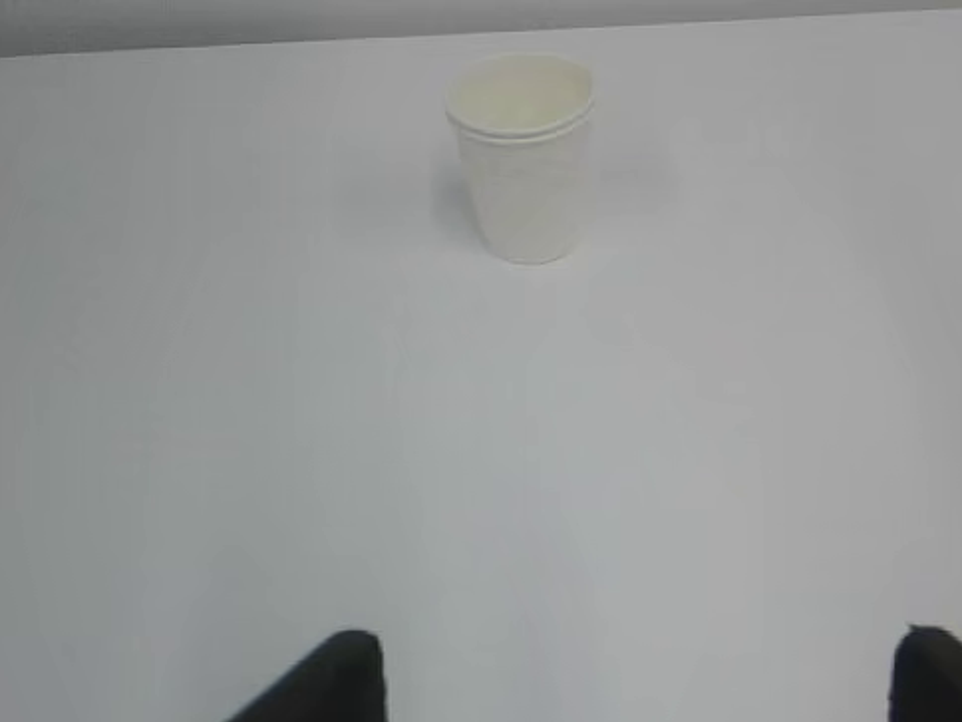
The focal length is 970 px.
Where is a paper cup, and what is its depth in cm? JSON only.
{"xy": [523, 158], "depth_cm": 46.6}
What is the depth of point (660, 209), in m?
0.554
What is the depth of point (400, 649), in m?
0.376
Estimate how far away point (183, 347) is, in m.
0.476
